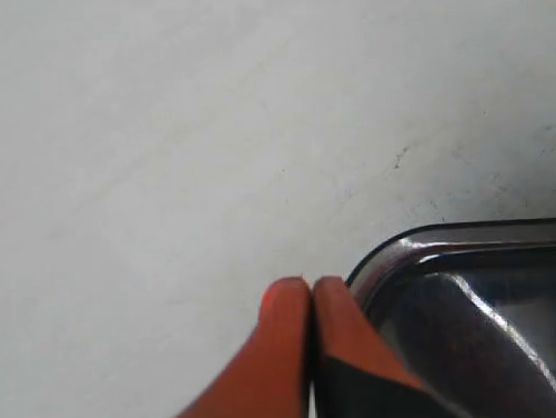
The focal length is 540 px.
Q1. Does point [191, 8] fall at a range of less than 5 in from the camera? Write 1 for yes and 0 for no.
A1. 0

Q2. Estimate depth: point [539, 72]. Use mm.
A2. 284 mm.

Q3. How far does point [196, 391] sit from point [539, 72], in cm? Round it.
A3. 23 cm.

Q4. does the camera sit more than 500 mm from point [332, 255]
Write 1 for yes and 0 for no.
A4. 0

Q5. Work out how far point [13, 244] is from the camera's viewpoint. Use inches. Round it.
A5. 10 in.

